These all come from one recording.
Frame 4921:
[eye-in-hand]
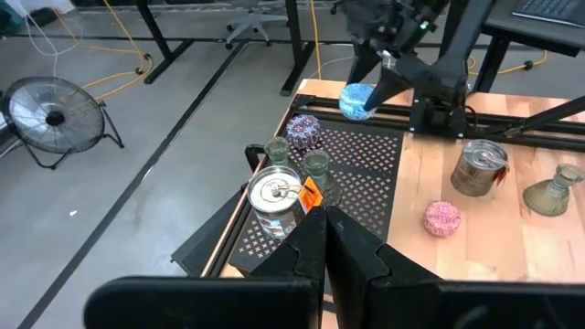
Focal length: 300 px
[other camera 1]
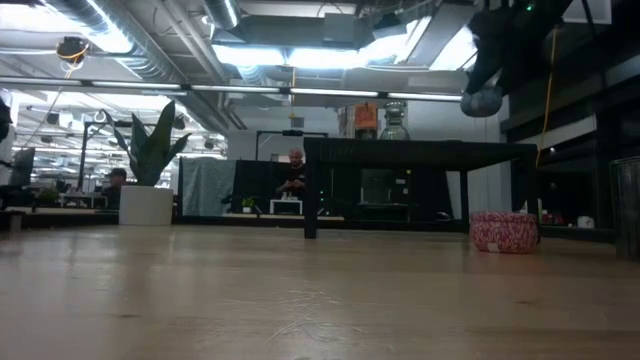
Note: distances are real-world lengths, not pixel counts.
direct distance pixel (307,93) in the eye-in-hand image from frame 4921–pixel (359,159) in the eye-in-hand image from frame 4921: 0.43 m
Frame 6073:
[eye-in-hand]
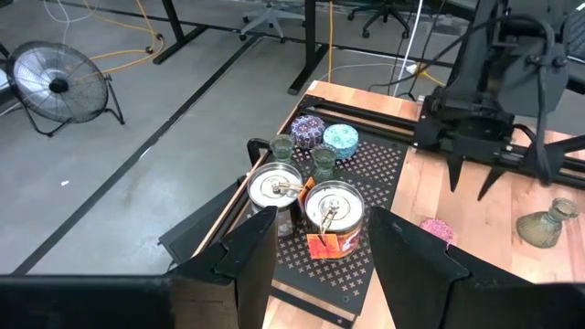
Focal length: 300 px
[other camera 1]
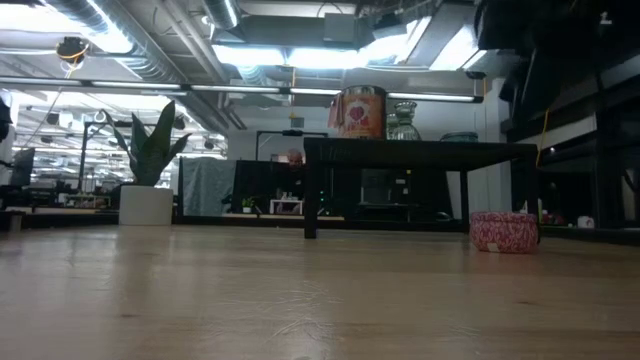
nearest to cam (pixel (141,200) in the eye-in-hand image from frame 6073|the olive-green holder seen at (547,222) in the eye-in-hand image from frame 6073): the olive-green holder seen at (547,222) in the eye-in-hand image from frame 6073
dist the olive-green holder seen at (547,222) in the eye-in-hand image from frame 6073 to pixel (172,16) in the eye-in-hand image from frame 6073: 3.09 m
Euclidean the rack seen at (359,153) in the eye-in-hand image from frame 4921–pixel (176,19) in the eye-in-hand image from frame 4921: 3.79 m
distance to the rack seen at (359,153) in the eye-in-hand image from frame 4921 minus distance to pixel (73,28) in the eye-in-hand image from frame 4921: -3.23 m
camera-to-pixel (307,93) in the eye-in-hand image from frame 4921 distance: 0.89 m
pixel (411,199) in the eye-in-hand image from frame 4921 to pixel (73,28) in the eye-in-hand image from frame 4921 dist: 4.79 m
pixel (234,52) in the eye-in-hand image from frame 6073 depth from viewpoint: 2.73 m
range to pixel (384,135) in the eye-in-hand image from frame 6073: 0.75 m
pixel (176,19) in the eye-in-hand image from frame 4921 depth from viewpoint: 3.52 m
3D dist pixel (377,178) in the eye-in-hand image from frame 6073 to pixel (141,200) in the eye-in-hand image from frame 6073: 1.56 m
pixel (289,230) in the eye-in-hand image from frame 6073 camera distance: 0.43 m
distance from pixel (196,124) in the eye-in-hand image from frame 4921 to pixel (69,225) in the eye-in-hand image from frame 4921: 1.01 m
